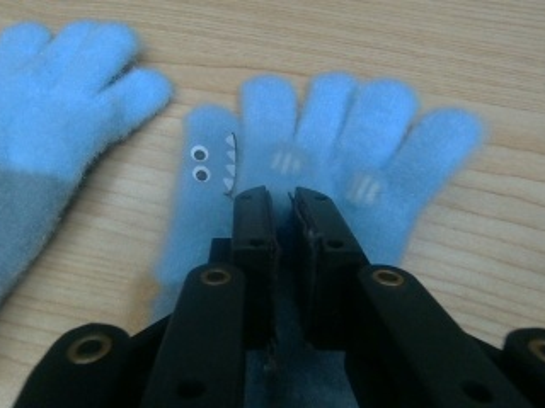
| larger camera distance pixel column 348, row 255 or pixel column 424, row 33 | Pixel column 424, row 33. |
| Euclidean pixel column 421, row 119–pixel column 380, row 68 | 0.039 m. |
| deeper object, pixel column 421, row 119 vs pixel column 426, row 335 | Pixel column 421, row 119. |
